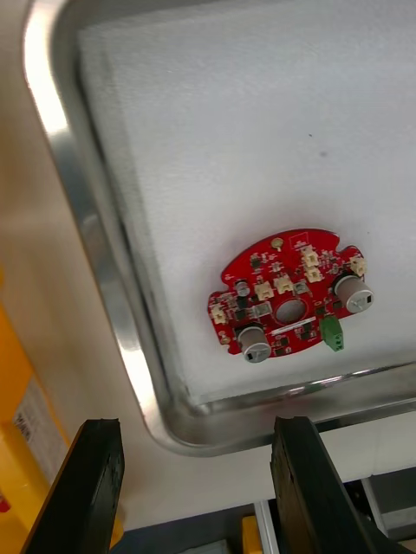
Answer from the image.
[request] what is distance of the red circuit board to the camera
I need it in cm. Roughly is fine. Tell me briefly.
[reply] The camera is 18 cm from the red circuit board.
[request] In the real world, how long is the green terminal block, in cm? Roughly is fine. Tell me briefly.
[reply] Probably 2 cm.
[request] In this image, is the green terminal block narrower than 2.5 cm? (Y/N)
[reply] Y.
